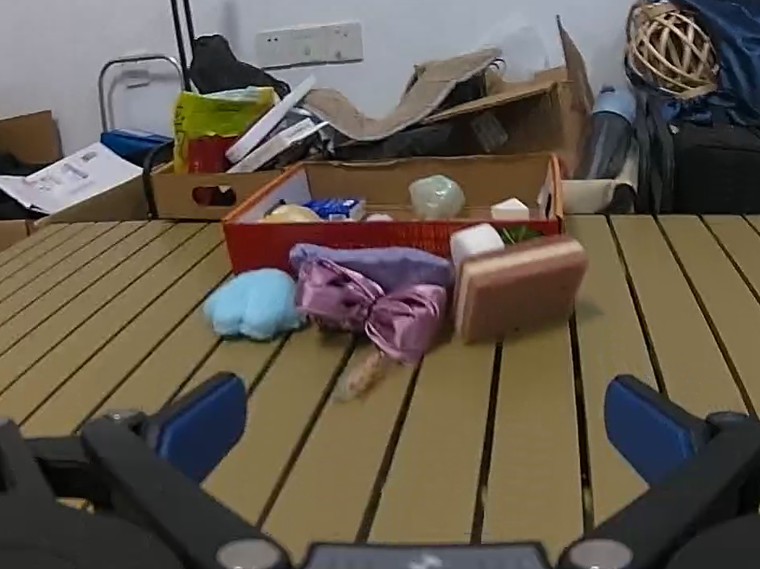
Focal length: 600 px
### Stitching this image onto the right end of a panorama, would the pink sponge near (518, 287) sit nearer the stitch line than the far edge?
no

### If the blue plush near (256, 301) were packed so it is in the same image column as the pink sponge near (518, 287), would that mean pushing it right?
yes

